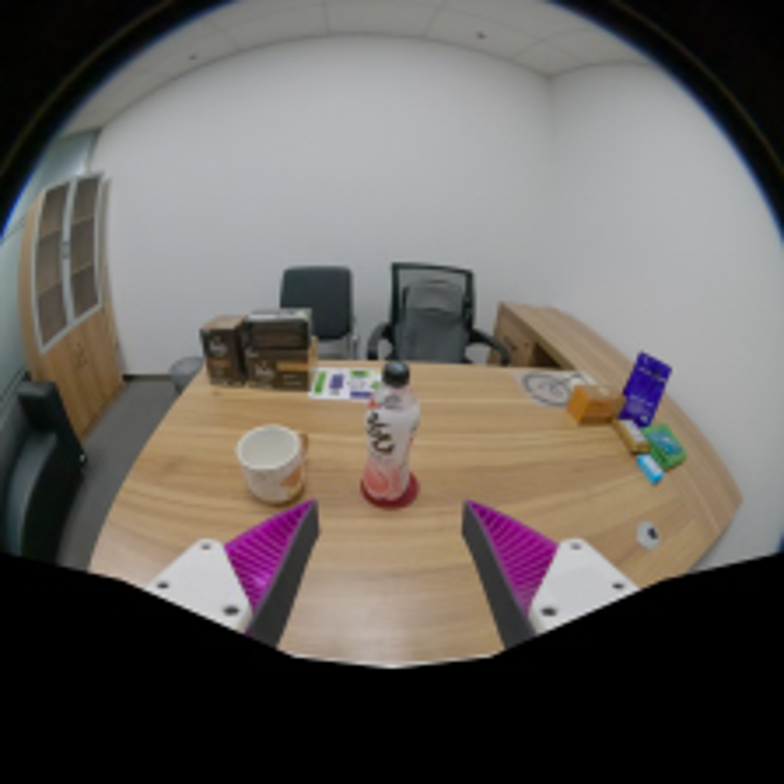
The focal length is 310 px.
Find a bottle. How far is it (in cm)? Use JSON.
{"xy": [393, 411], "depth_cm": 34.3}
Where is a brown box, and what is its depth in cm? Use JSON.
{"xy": [222, 337], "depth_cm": 58.8}
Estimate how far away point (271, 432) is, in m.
0.424
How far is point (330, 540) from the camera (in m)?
0.370
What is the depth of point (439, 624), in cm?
27.6
